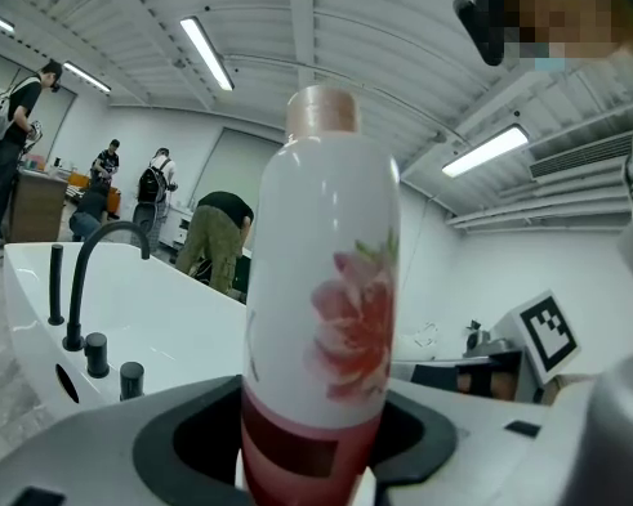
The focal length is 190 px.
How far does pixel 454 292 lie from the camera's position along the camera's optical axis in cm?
300.7

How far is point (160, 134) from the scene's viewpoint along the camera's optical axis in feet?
10.631

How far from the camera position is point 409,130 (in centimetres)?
235.8

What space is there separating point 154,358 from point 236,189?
3.310m

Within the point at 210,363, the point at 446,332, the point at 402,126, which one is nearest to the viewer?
the point at 210,363

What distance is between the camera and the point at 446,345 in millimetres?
2561

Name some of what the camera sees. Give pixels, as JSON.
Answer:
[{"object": "pale pink cap", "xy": [324, 112]}]

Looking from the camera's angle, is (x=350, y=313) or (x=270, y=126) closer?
(x=350, y=313)

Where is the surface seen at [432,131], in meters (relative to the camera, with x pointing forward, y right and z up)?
(2.159, 1.482, 1.565)

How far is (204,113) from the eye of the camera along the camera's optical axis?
3.352 meters

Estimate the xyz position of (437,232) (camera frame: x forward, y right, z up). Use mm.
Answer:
(3485, 2315, 436)

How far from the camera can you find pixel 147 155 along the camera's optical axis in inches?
125.91

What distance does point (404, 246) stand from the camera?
11.267ft

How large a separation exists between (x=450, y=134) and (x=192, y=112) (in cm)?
467.6

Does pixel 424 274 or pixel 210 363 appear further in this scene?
pixel 424 274

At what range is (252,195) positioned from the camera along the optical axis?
347.6 centimetres

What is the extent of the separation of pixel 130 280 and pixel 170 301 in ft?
1.021

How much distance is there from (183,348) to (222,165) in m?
3.637
